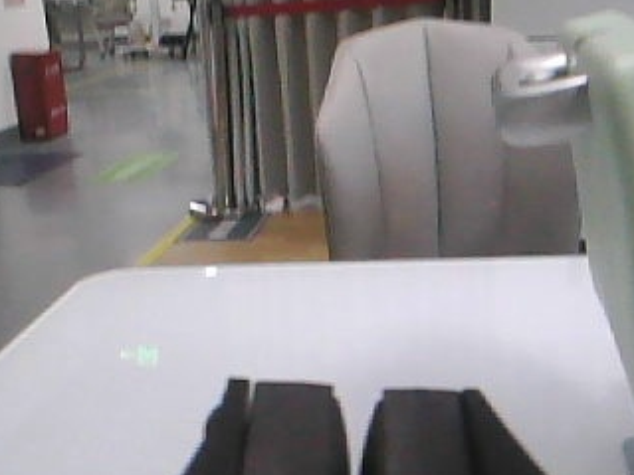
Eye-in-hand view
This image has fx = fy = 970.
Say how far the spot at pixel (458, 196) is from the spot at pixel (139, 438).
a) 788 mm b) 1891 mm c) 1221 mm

c)

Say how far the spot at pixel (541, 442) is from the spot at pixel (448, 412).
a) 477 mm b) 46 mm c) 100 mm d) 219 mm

a)

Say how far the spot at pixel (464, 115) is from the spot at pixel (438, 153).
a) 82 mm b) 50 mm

a)

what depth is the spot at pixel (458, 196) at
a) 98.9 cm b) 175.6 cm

b)

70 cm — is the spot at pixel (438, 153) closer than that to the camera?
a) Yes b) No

b)

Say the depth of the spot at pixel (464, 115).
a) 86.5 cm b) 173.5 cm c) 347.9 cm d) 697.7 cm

b)

